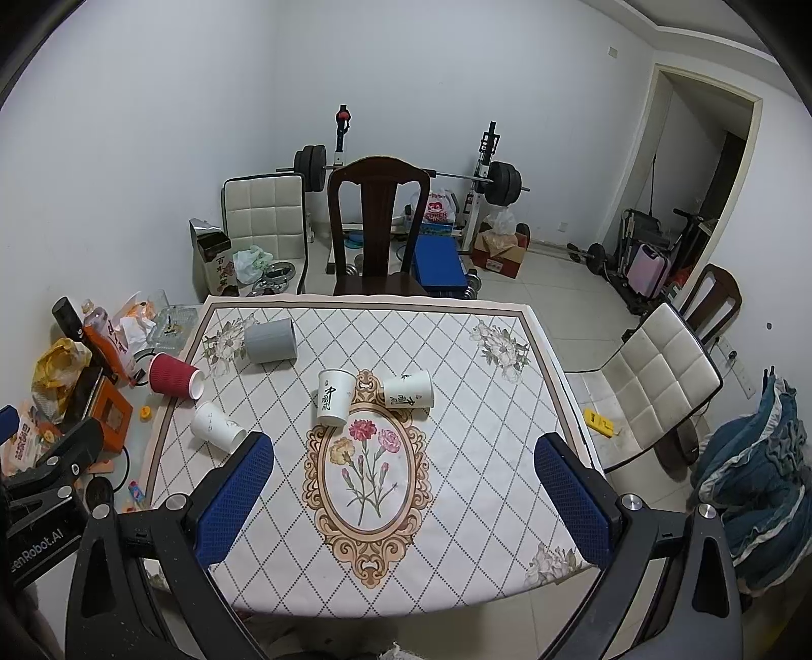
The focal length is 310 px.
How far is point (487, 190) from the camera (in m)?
1.957
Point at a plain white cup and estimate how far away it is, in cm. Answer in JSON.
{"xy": [217, 427], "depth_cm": 45.7}
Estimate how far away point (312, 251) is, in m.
2.247
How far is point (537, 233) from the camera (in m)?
2.619
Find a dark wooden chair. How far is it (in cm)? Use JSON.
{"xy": [378, 224], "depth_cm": 128.3}
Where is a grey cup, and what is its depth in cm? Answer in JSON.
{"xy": [270, 340], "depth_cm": 58.5}
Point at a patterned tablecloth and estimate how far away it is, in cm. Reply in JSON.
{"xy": [457, 457], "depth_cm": 54.0}
